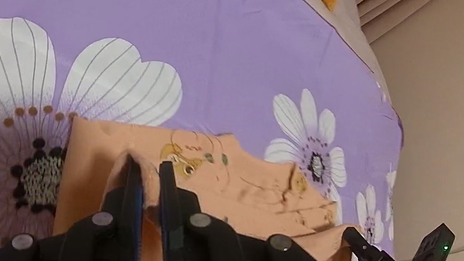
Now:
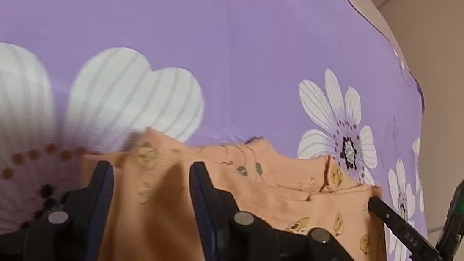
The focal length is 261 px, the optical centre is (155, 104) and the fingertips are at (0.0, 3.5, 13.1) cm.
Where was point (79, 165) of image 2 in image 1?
[70, 126]
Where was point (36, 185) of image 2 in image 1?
[31, 137]
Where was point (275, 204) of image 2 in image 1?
[236, 194]
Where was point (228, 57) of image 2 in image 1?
[209, 62]
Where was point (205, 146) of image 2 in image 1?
[177, 130]
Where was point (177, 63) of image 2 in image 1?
[163, 59]
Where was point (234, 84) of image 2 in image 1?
[212, 85]
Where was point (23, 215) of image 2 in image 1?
[16, 159]
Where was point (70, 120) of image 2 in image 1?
[67, 89]
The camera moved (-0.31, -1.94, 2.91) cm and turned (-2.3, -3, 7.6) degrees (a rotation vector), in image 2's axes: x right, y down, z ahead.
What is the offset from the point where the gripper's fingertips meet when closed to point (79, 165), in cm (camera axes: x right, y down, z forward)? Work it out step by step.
Same point in image 1: (70, 126)
Lens distortion: small
With the camera's turn undone = (70, 126) rotated by (2.3, 3, -7.6) degrees = (88, 125)
Parallax in y = 125 - 165 = -40 px
Pixels from centre = 125 - 104 = 21 px
Depth = (focal length × move down - pixels from centre × move ahead) / parallax = (261 × (-1.94) - 21 × 2.91) / (-40) = (-506.34 - 61.11) / (-40) = -567.45 / (-40) = 14.2 cm
Right of the camera ≈ -4.3 cm
Down from the camera ≈ 3.5 cm
Offset = (right, down, depth) - fingertips = (-4.3, 3.5, 14.2) - (0.0, 3.5, 13.1) = (-4.3, 0.0, 1.1) cm
Between the fingers? maybe
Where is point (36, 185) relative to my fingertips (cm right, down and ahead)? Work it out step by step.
Same point in image 1: (31, 137)
Lens distortion: too large to triangulate
Estimated depth ≈ 12.4 cm
Right of the camera ≈ -6.4 cm
Down from the camera ≈ 4.4 cm
Offset = (right, down, depth) - fingertips = (-6.4, 4.4, 12.4) - (0.0, 3.5, 13.1) = (-6.4, 0.9, -0.7) cm
Between the fingers? no
